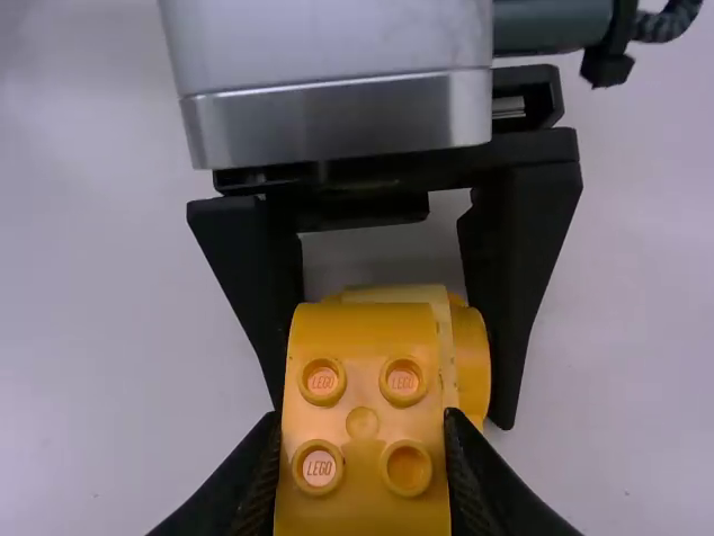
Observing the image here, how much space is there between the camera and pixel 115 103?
0.247 metres

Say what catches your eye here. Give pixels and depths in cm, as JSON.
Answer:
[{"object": "studded cab block", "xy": [363, 423], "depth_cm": 8.5}]

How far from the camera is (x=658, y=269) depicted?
0.578 feet

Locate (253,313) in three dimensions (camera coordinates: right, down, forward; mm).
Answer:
(-28, 12, 119)

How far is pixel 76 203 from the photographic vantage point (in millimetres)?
208

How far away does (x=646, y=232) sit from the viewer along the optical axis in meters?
0.186

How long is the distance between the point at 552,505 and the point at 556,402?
33 mm

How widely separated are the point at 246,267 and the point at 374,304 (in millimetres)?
36

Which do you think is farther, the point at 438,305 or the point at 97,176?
the point at 97,176

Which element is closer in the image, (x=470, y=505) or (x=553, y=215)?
(x=470, y=505)

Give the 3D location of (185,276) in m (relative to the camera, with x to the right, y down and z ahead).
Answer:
(-0.071, 0.004, 0.183)

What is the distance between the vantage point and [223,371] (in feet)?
0.526

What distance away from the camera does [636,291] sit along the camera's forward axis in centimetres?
17.2

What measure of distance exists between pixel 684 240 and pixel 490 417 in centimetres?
12.0

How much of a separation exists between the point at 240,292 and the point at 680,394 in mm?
150

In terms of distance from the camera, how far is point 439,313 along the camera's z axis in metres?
0.112

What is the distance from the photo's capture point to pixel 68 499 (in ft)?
0.458

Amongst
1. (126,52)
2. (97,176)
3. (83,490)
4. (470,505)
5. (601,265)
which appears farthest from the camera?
(126,52)
